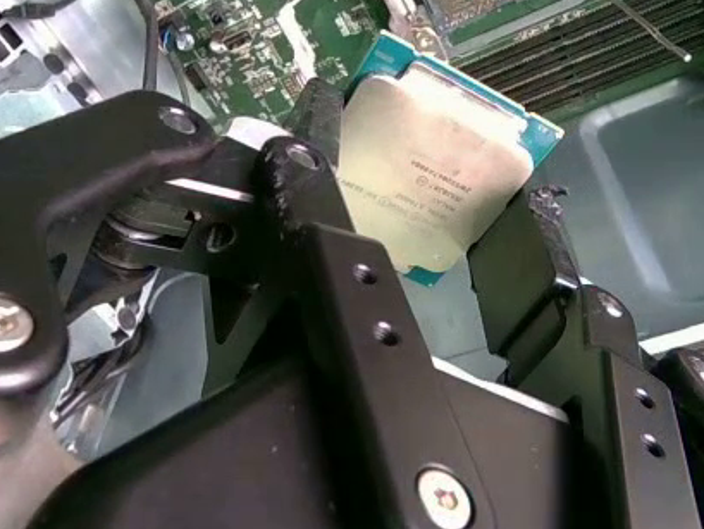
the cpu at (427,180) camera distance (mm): 147
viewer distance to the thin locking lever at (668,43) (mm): 289
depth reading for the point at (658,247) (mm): 246
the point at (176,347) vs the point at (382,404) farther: point at (176,347)
